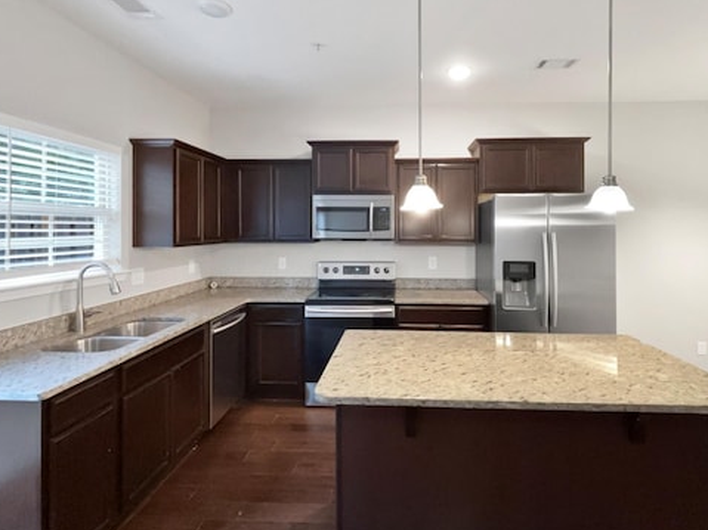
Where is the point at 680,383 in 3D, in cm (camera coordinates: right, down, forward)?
(123, 44, 158)

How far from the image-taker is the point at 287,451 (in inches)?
123

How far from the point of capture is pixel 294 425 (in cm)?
353

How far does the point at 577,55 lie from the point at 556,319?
1996 millimetres

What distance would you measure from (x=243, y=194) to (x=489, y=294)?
254cm

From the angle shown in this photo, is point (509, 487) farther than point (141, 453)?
No

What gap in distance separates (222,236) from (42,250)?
1.72 meters

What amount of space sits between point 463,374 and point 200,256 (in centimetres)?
335

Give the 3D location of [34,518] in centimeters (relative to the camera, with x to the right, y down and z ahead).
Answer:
(-122, 97, 178)

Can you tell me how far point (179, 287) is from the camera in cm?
402

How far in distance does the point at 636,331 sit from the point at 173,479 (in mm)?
4199

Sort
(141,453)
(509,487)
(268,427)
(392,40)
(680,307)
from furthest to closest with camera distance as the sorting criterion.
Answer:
(680,307), (268,427), (392,40), (141,453), (509,487)

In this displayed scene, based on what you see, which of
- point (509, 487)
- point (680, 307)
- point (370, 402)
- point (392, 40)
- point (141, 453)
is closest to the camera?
point (370, 402)

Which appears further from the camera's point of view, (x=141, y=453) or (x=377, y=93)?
(x=377, y=93)

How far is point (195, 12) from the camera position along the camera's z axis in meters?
2.59

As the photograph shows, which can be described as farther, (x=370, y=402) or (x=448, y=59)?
(x=448, y=59)

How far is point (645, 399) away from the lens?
144 cm

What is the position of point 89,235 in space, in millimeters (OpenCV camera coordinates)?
(-1779, -204, 3077)

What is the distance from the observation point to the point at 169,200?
339 centimetres

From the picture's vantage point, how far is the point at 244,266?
466 cm

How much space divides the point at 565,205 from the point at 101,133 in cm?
345

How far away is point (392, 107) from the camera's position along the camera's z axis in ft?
14.5

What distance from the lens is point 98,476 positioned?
2105 millimetres
